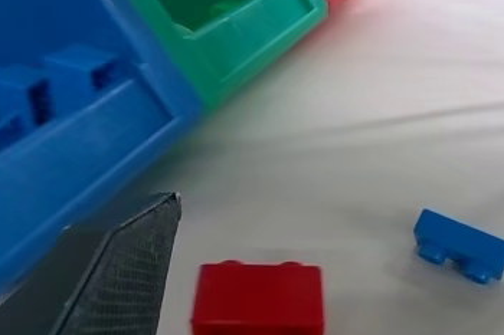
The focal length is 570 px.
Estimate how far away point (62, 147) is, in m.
0.16
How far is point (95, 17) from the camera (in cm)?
19.2
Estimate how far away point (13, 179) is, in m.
0.15
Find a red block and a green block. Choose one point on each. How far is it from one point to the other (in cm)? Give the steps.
Red block: pixel (257, 315), depth ~ 13.3 cm
Green block: pixel (225, 19), depth ~ 24.0 cm
Gap across the image ~ 10.4 cm
Depth gap = 24.0 - 13.3 = 10.7 cm
Distance = sqrt(gap across the image**2 + depth gap**2) = sqrt(10.4**2 + 10.7**2) = 14.9 cm
